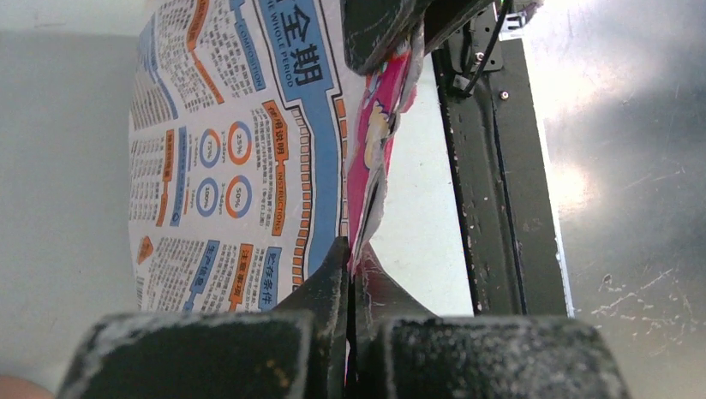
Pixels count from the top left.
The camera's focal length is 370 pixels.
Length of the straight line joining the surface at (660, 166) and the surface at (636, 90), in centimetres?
~11.0 centimetres

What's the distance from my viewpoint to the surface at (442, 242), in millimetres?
~428 millimetres

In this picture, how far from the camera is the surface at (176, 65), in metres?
~0.236 metres

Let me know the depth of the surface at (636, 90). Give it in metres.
~0.490 metres

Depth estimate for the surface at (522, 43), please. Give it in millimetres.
~455 millimetres

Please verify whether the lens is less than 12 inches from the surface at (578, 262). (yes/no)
no

